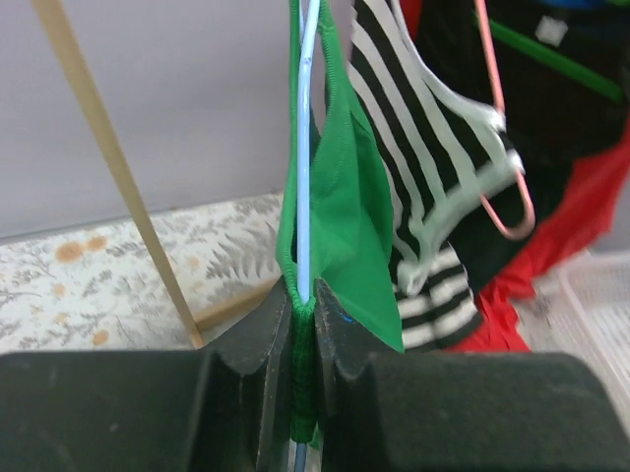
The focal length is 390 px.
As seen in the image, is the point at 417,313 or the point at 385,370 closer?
the point at 385,370

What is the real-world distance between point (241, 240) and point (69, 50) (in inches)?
17.83

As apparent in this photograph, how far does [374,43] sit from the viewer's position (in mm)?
390

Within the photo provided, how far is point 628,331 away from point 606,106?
0.415 m

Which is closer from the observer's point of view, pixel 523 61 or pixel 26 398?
pixel 26 398

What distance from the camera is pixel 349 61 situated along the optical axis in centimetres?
44.8

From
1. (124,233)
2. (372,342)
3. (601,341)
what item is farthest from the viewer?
(124,233)

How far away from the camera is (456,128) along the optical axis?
0.978ft

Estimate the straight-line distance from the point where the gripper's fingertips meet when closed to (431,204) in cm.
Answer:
23.6

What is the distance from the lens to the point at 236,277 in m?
0.601

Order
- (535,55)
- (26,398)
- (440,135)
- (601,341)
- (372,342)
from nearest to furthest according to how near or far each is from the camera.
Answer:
(26,398) → (372,342) → (440,135) → (535,55) → (601,341)

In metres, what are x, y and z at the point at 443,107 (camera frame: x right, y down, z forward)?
(0.109, -0.105, 0.307)

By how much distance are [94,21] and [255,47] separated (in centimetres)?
18.9

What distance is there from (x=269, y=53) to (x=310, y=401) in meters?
0.513

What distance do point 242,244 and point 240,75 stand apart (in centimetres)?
25.9

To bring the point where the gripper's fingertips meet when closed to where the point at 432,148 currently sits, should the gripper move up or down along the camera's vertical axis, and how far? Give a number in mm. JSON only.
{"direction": "up", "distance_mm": 96}

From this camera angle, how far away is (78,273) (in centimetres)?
58.0

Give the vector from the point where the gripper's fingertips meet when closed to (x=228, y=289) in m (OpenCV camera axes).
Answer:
(-0.118, 0.058, 0.438)

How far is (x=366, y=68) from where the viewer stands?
1.360ft

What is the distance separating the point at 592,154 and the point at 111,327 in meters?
0.609

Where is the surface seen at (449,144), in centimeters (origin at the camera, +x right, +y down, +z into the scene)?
(11.5, -7.7, 31.0)

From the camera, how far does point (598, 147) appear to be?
361 millimetres

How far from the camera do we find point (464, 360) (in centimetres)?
3.3

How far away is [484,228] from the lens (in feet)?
1.596

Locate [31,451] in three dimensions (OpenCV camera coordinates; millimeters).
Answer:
(-20, 16, 28)

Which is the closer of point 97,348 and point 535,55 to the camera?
point 535,55

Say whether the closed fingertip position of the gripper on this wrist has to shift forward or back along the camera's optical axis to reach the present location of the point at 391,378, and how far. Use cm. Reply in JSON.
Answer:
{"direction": "back", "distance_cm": 11.3}
